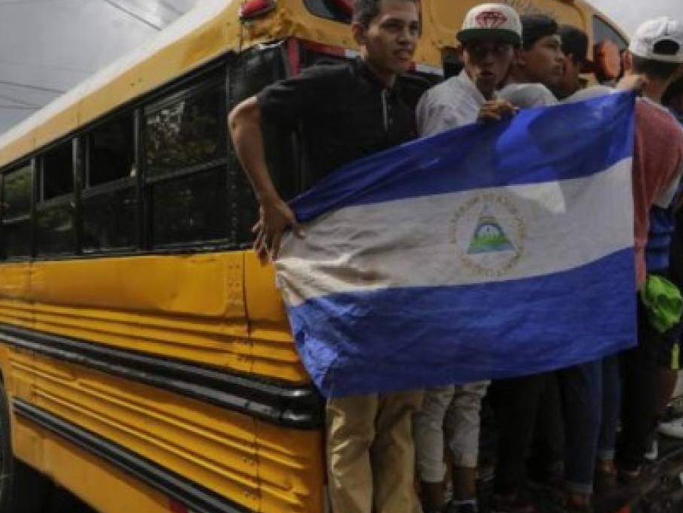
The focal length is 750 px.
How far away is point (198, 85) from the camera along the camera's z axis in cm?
261

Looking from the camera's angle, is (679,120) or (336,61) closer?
(336,61)

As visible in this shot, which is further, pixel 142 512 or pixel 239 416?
pixel 142 512

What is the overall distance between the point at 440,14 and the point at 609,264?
3.54ft

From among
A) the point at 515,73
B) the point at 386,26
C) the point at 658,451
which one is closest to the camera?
the point at 386,26

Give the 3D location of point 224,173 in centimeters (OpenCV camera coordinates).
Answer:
(-39, -27, 249)

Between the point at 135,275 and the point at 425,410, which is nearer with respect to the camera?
the point at 425,410

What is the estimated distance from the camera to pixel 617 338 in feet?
7.28

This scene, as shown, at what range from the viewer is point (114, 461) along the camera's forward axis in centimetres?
317

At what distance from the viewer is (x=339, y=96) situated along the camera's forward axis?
219 cm

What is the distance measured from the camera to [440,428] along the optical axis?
2.34 metres

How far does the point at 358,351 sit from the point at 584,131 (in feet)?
3.13

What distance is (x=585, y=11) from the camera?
139 inches

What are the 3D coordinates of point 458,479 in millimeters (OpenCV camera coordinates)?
(376, 720, 2441)

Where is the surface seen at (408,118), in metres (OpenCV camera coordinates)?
(0.21, -0.43, 2.38)

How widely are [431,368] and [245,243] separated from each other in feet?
2.40

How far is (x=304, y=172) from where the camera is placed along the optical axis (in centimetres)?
226

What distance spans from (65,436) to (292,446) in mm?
1893

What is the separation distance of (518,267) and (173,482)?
1501 mm

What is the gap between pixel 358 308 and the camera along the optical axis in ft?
6.61

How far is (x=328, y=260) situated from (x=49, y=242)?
2379 mm

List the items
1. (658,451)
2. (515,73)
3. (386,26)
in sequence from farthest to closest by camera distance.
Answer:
1. (658,451)
2. (515,73)
3. (386,26)

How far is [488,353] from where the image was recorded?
2062 millimetres
